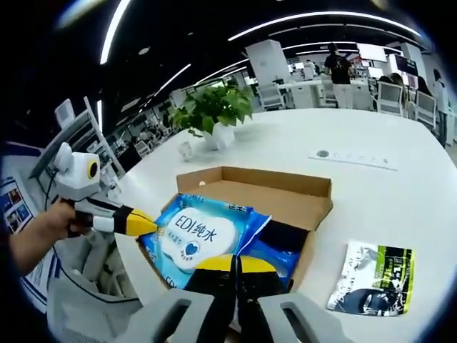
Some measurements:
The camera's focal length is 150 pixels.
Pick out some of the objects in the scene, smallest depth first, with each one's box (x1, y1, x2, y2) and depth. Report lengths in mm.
1. blue wet wipes pack: [139, 194, 271, 289], 161 mm
2. brown cardboard box: [177, 166, 333, 289], 254 mm
3. green potted plant: [171, 86, 253, 149], 554 mm
4. white chair: [321, 74, 338, 107], 2108 mm
5. white chair: [257, 84, 286, 111], 2779 mm
6. white pillar: [246, 40, 291, 85], 3821 mm
7. white chair: [135, 140, 151, 158], 3901 mm
8. white pillar: [170, 89, 186, 108], 5201 mm

